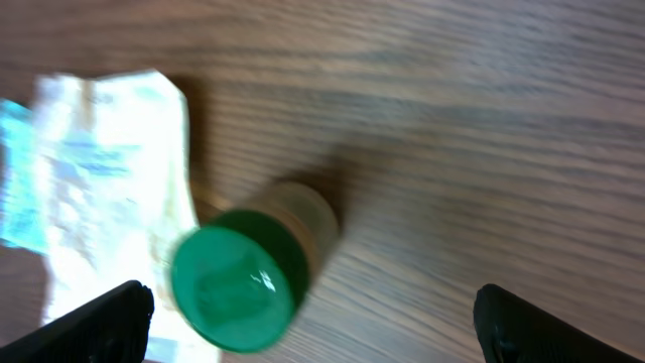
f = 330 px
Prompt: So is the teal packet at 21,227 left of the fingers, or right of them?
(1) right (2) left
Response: 2

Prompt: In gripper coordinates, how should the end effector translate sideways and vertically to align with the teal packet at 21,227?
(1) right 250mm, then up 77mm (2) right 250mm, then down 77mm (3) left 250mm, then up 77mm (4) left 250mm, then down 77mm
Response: 4

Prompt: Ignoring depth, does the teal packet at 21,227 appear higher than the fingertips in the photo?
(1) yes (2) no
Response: 1

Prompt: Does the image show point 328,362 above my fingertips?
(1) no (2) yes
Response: 1

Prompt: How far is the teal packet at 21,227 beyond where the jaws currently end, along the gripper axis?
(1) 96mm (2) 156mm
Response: 2

